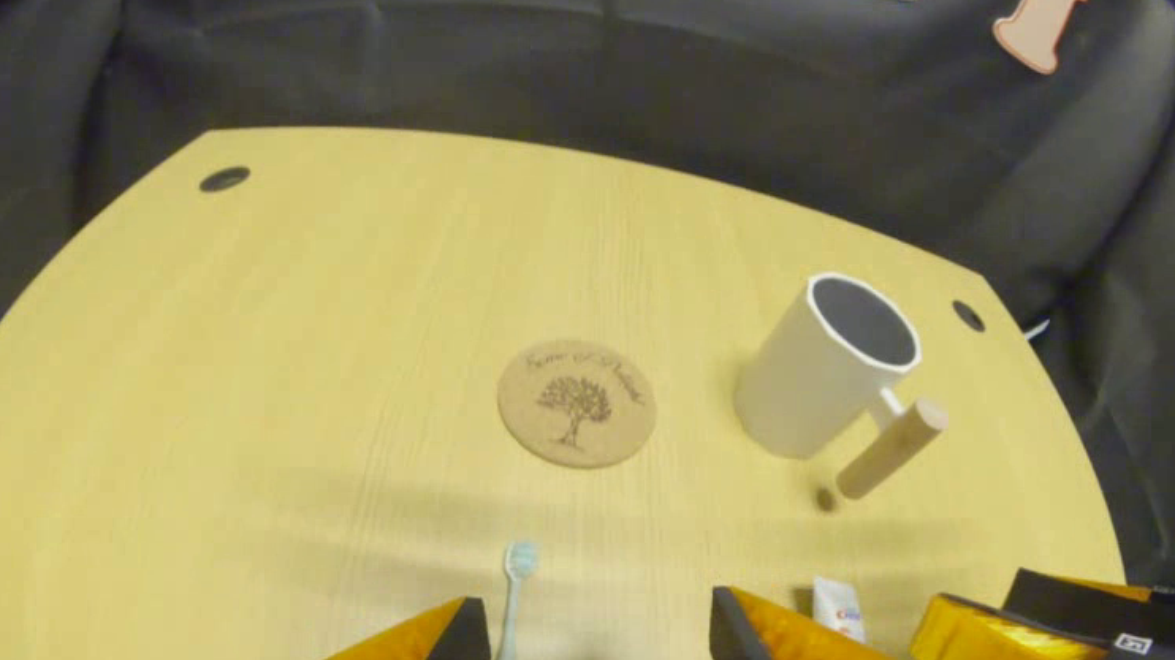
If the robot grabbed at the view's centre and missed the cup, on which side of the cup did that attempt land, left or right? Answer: left
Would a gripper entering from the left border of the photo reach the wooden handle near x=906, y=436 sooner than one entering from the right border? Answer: no
